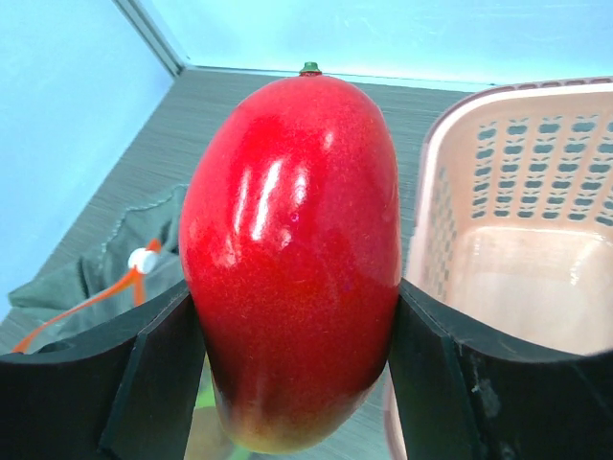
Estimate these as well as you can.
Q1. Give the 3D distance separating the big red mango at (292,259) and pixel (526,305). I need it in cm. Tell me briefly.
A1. That's roughly 35.8 cm.

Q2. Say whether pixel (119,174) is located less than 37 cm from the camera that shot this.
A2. No

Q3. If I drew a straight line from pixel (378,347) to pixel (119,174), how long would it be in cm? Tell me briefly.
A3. Just about 69.7 cm.

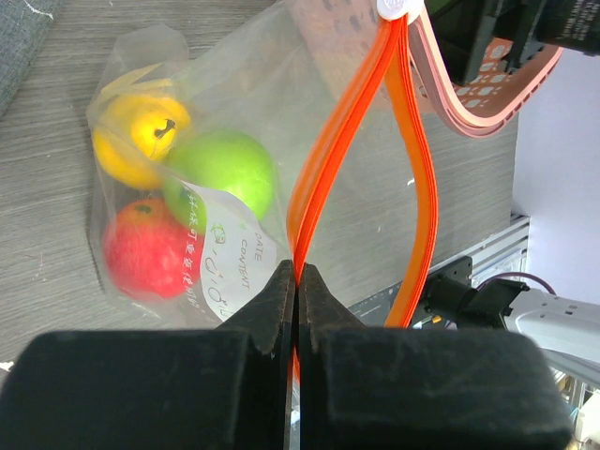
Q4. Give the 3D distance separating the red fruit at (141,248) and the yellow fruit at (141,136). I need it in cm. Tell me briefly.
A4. That's roughly 8.6 cm.

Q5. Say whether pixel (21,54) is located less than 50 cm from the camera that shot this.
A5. Yes

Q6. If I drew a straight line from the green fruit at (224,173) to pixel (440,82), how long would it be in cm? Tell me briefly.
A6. Just about 17.2 cm.

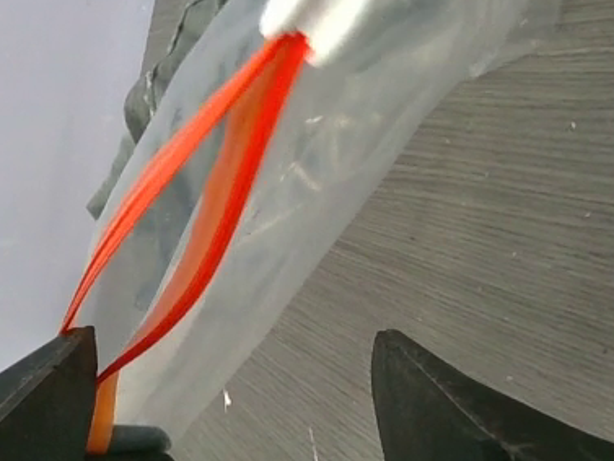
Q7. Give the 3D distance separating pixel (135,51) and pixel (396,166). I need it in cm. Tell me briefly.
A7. That's roughly 47.9 cm.

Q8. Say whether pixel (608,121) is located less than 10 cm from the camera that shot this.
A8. No

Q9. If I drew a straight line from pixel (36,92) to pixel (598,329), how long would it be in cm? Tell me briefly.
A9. Just about 60.8 cm.

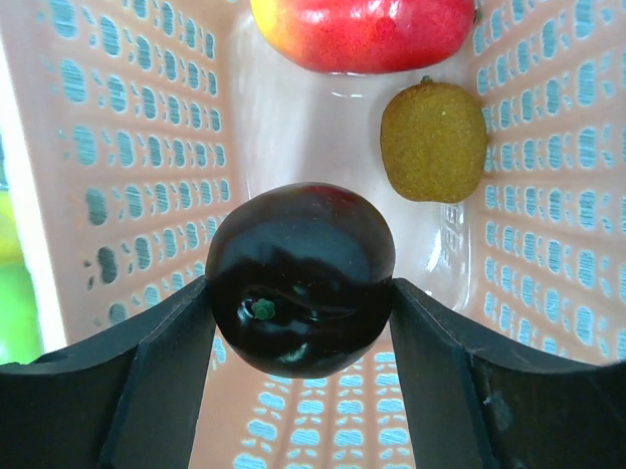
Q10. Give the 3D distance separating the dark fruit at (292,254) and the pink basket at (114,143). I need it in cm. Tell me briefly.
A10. That's roughly 9.2 cm.

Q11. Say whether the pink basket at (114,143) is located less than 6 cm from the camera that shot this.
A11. No

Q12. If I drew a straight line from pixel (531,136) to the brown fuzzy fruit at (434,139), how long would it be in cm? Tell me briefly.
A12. Just about 4.7 cm.

